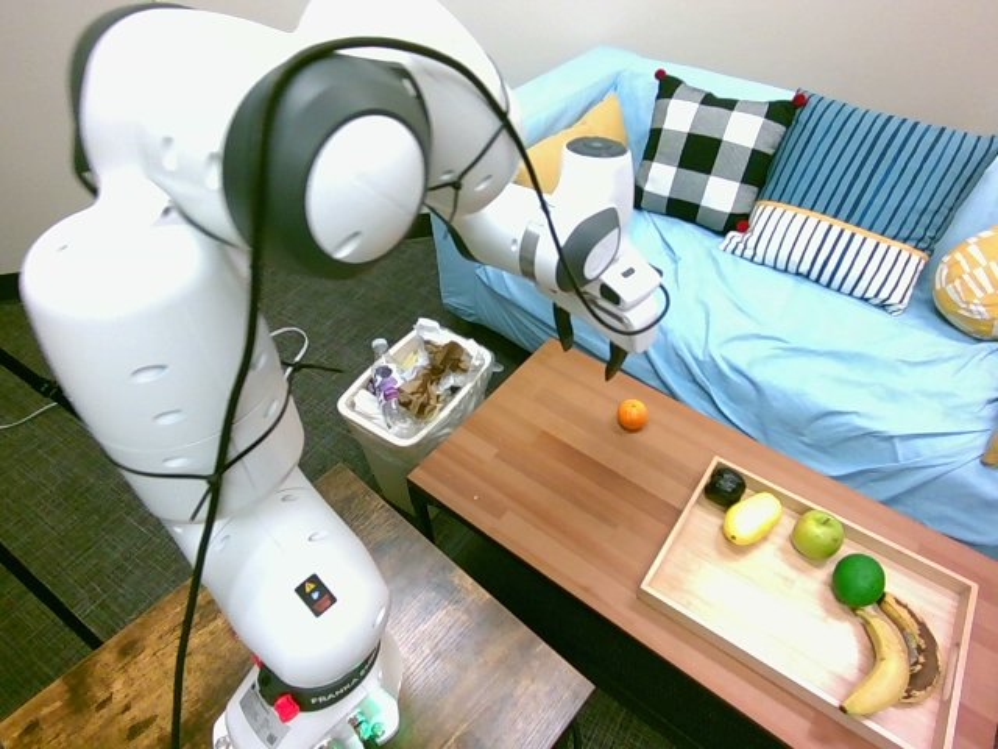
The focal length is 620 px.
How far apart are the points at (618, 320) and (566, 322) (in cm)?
13.1
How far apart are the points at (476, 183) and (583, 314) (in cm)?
41.8
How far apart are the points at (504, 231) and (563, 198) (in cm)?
7.1
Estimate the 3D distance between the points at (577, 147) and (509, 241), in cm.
12.4
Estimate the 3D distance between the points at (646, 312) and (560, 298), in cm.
14.5
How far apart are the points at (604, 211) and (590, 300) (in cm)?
17.4
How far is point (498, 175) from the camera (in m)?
0.47
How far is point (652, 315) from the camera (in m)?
0.77
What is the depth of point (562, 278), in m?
0.66
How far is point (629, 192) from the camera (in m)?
0.70
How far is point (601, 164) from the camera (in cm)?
65.2
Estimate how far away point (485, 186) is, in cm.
46.1
